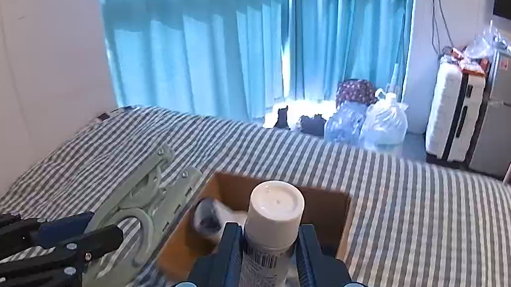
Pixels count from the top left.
Sliding the white cap located at (274, 213) over to the suitcase located at (451, 115) would move it in the image in this vertical direction: up.
In this shot, the vertical image direction of the small fridge located at (510, 119) with respect to the white cap located at (274, 213) is up.
Horizontal move in the image needed to bring the suitcase located at (451, 115) to the white cap located at (274, 213): left.
Pushing the small fridge located at (510, 119) to the white cap located at (274, 213) moves it, in depth from the camera, closer
the suitcase located at (451, 115) is the destination; in depth from the camera, the white cap located at (274, 213) goes farther
